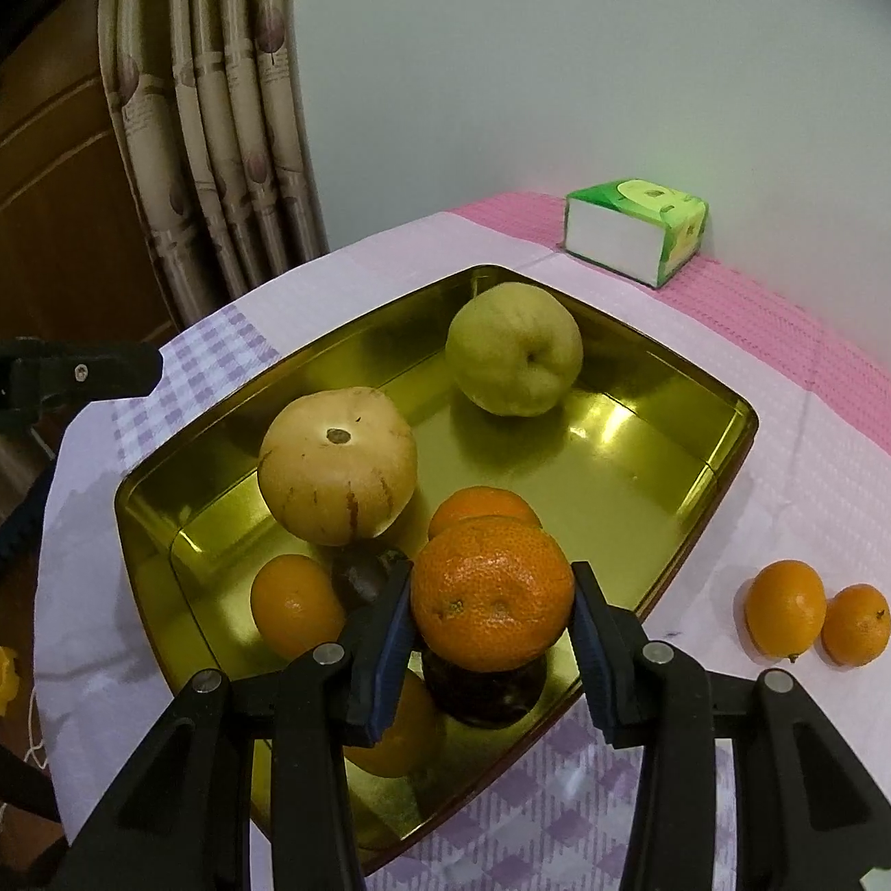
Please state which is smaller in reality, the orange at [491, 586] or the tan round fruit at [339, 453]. The orange.
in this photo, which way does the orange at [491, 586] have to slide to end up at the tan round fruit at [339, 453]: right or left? Left.
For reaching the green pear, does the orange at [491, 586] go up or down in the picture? Up.
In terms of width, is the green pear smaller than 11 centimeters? Yes.
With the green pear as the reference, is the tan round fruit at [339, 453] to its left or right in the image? Left.
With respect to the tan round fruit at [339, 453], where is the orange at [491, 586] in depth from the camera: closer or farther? Closer.
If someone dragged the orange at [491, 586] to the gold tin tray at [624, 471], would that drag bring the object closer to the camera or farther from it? Farther.
